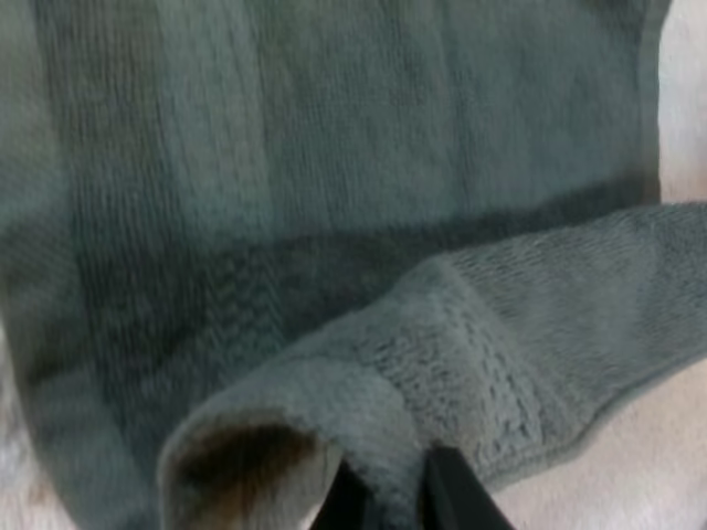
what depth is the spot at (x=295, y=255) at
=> Roughly 13.3 cm.
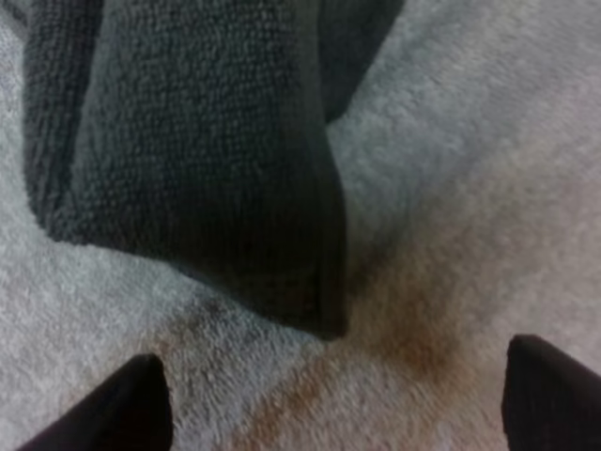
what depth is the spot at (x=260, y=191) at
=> Roughly 13.3 cm.
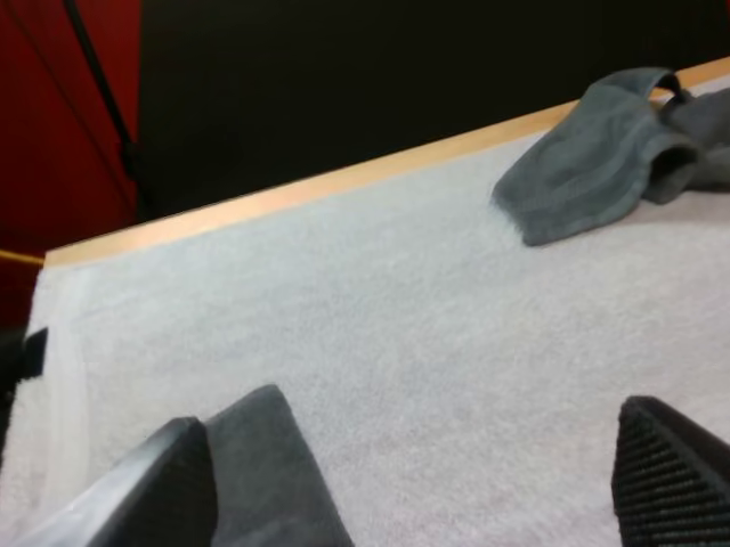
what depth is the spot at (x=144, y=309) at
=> Roughly 69.6 cm.
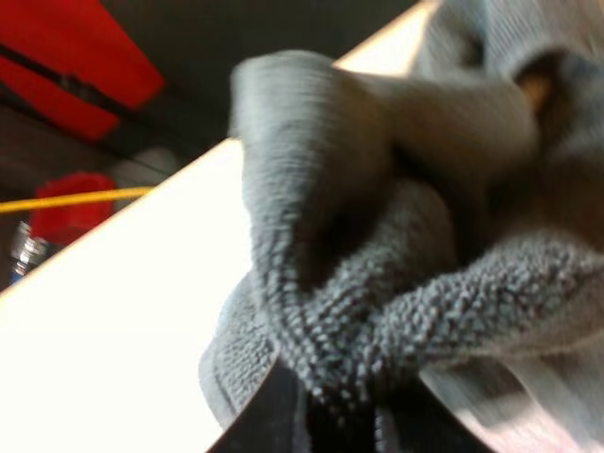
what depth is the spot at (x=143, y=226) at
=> Roughly 58.7 cm.
